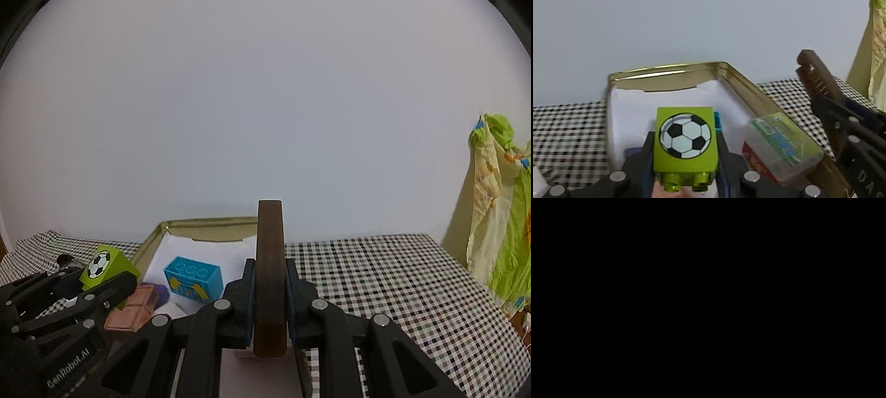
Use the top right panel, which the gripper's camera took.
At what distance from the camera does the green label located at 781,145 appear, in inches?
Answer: approximately 7 in
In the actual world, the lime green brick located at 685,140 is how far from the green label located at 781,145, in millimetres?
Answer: approximately 116 mm
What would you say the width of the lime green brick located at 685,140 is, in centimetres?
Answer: approximately 3 cm
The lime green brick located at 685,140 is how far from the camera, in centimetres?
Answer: approximately 10 cm
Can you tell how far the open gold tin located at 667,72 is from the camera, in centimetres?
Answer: approximately 33 cm
